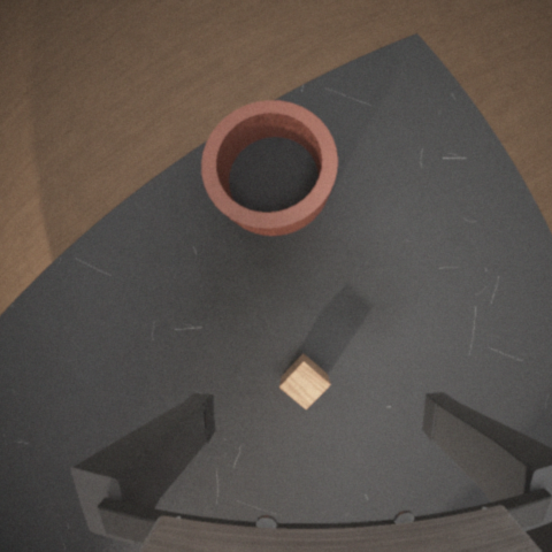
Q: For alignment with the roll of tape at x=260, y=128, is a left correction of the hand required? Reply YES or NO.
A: YES.
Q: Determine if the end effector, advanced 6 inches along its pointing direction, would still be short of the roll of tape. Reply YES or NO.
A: NO.
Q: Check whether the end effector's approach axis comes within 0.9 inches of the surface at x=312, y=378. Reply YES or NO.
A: YES.
